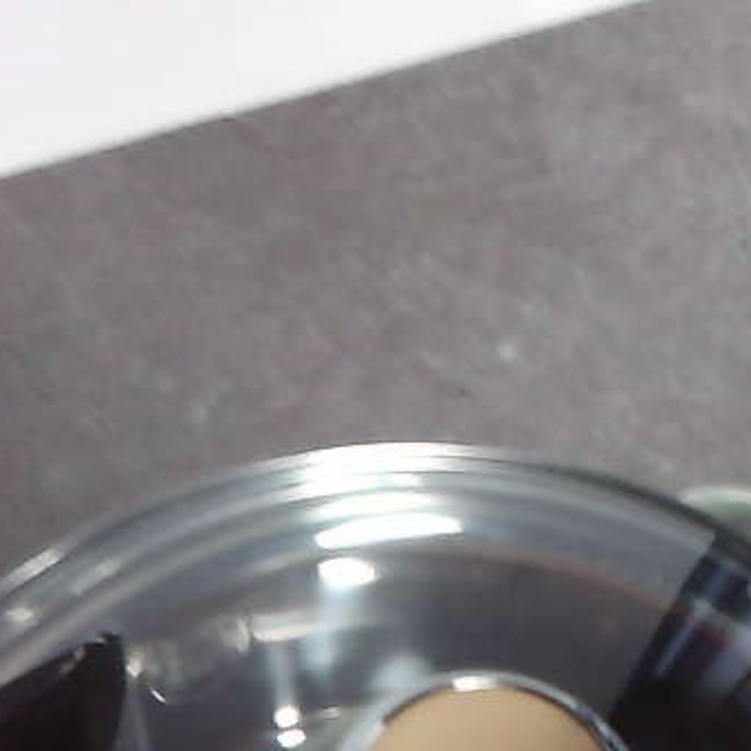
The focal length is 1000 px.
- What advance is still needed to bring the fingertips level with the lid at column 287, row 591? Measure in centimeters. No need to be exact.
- Moving straight along its axis, the tool tip reaches the level of the lid at column 287, row 591 after 10 centimeters.
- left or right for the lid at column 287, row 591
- To reach the lid at column 287, row 591, the hand has to go left.
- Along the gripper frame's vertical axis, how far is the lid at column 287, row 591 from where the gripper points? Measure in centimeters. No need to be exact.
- The TCP, moving up or down in the gripper's own frame to center on the lid at column 287, row 591, needs to go 4 centimeters down.
